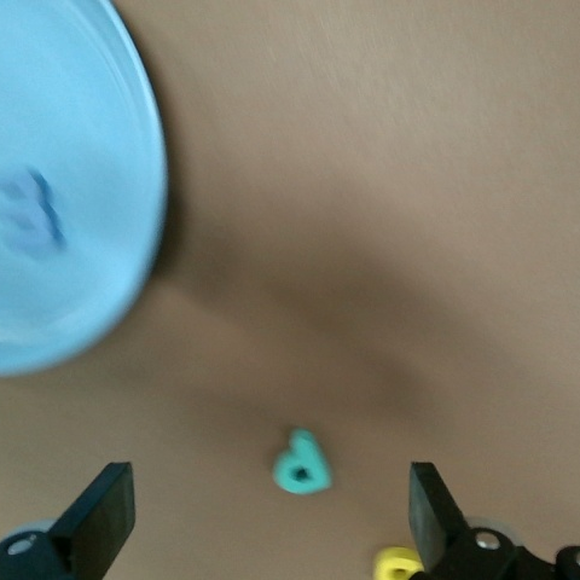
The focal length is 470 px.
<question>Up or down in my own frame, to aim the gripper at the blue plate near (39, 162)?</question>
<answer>up</answer>
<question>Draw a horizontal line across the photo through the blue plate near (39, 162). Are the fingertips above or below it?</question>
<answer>below</answer>
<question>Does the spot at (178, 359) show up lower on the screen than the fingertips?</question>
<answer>no</answer>
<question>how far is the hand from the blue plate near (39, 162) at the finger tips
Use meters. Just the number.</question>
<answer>0.167</answer>
